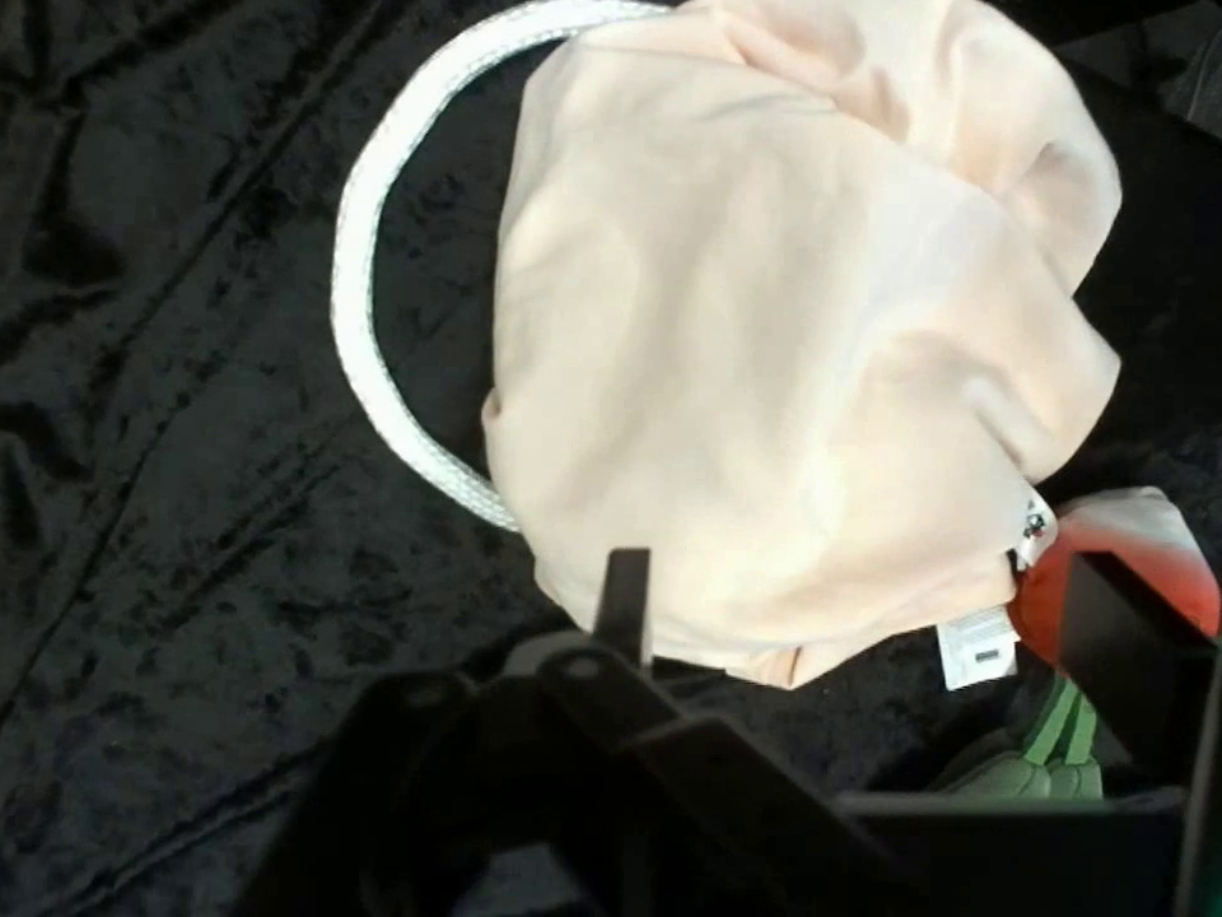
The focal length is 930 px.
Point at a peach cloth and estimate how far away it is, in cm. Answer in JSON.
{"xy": [761, 331], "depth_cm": 28.3}
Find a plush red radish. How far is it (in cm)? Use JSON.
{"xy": [1169, 569], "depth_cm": 34.1}
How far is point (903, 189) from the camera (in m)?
0.282
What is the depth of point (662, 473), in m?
0.301
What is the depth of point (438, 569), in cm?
37.8
